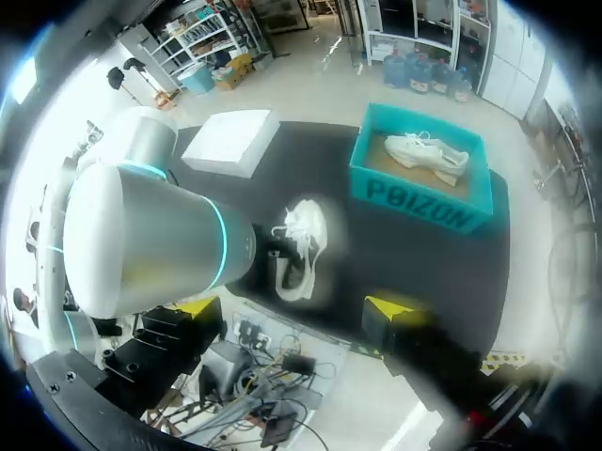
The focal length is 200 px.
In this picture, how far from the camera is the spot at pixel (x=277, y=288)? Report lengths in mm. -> roughly 491 millimetres
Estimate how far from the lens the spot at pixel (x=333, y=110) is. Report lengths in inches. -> roughly 68.3 inches
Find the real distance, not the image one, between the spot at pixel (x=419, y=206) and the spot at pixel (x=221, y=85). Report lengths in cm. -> roughly 341.0 centimetres
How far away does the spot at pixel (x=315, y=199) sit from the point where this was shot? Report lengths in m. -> roughly 0.621 metres
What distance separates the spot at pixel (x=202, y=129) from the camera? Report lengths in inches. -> roughly 31.8 inches
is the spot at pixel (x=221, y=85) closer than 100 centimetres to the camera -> no
